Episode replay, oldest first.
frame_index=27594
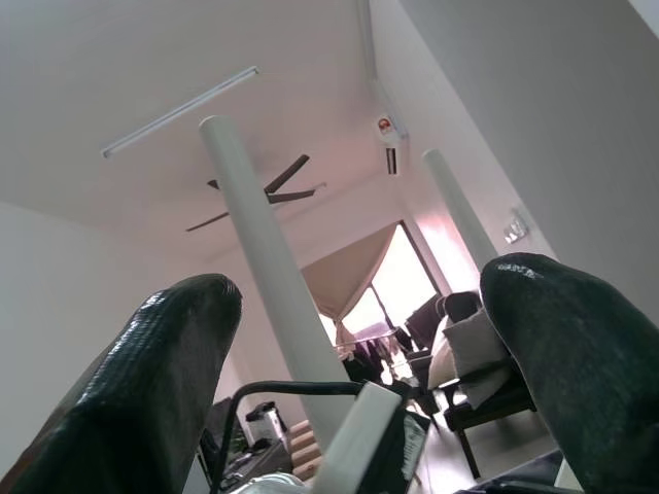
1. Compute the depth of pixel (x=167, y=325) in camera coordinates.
About 2.7 inches.
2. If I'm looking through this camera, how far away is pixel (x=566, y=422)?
About 2.9 inches.
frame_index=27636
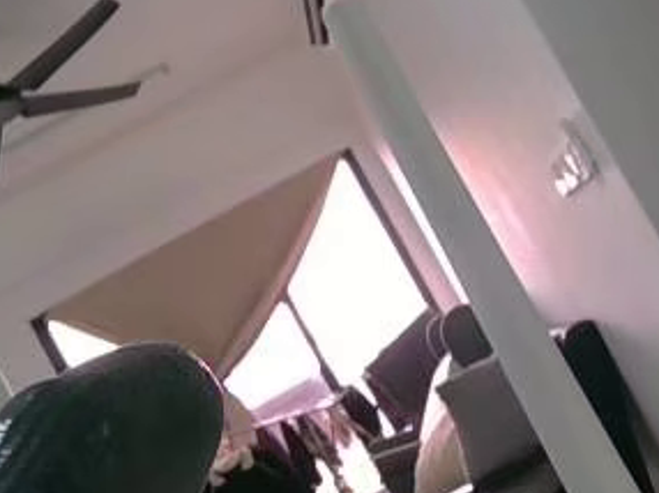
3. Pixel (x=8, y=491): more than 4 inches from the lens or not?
No.
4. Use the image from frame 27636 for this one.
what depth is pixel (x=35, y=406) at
About 3.1 inches.
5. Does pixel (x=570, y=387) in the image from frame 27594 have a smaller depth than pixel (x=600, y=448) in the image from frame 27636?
Yes.
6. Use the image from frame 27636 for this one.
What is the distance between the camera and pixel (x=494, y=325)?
About 24.5 inches.
